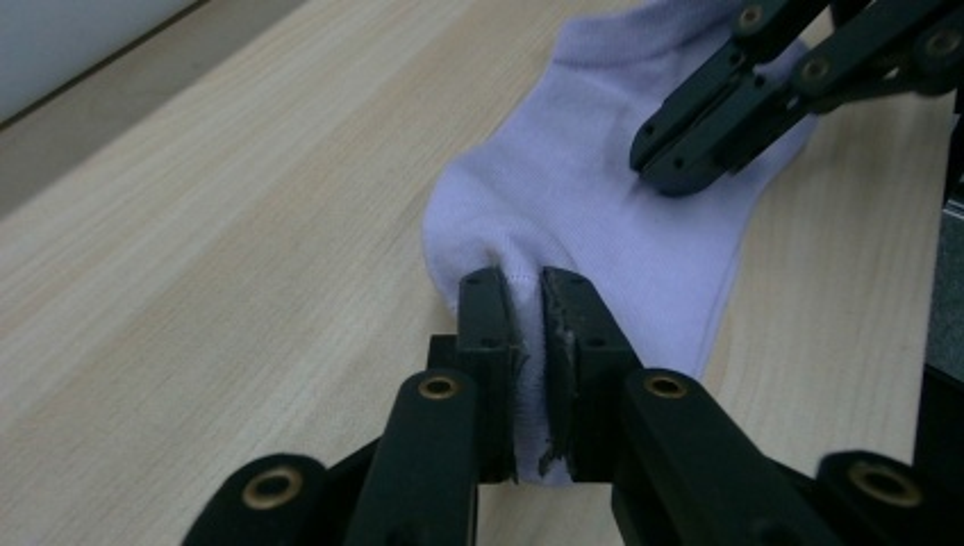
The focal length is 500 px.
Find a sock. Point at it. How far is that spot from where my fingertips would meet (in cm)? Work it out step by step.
Where the fingertips would meet: pixel (524, 305), depth ≈ 11.4 cm
Sock: pixel (539, 201), depth ≈ 14.7 cm
Ahead = object depth - fingertip depth = 14.7 - 11.4 = 3.3 cm
Right of the fingertips ≈ 0.8 cm
Down from the fingertips ≈ -2.9 cm
Distance = √(ahead² + right² + down²) = √(3.3² + 0.8² + (-2.9)²) = 4.5 cm
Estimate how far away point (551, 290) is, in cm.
9.5
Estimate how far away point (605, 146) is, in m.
0.163
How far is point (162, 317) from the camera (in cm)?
12.8
